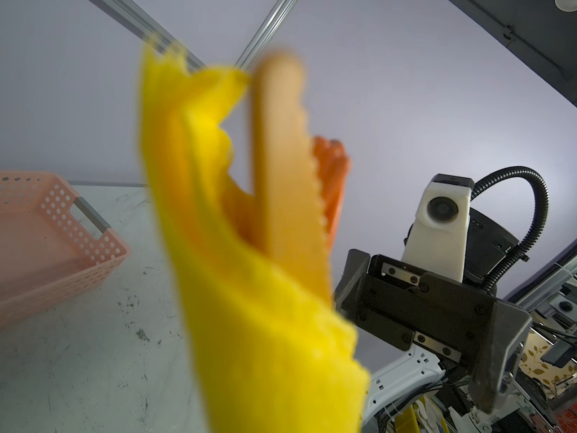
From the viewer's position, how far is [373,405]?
1.414ft

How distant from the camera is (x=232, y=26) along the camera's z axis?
648mm

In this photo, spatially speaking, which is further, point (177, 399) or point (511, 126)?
point (511, 126)

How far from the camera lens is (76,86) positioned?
481 millimetres

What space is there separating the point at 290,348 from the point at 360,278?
0.175 m

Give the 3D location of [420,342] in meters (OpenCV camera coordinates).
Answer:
(0.118, 0.105, 0.217)

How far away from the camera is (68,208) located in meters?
0.459

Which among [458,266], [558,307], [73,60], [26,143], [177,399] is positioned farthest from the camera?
[558,307]

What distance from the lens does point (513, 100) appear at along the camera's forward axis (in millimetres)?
609

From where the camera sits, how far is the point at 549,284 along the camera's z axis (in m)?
0.614

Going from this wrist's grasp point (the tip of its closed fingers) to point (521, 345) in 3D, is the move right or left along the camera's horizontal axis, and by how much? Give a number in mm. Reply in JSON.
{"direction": "right", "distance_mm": 155}

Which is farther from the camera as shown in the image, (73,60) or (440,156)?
(440,156)

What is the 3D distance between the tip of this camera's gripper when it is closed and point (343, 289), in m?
0.109

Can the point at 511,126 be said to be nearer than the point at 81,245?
No

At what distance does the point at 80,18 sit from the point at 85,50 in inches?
2.00

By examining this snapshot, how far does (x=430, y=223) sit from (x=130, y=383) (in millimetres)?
470

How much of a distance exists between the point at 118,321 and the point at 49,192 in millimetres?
260

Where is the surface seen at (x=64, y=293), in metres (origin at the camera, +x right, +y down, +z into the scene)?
(-0.342, 0.110, 0.379)

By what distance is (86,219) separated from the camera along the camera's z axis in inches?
19.21

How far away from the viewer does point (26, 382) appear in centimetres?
30.9

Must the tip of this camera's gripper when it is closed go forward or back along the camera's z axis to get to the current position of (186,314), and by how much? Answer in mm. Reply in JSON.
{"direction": "back", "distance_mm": 20}

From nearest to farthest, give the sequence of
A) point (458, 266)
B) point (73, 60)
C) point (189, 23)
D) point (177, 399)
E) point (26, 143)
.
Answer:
point (458, 266), point (177, 399), point (73, 60), point (26, 143), point (189, 23)

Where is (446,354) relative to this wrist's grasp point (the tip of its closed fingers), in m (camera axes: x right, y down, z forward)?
(0.133, 0.059, 0.109)

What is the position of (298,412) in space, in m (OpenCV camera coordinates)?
(0.003, 0.046, 0.062)

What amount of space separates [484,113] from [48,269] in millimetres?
1001

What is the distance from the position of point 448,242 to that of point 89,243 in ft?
1.857

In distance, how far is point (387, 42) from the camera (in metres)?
0.666
